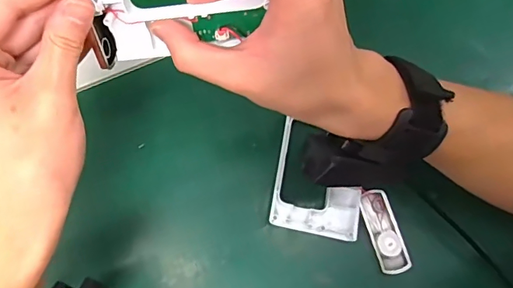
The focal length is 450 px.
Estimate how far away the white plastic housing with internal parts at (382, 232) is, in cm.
35.4
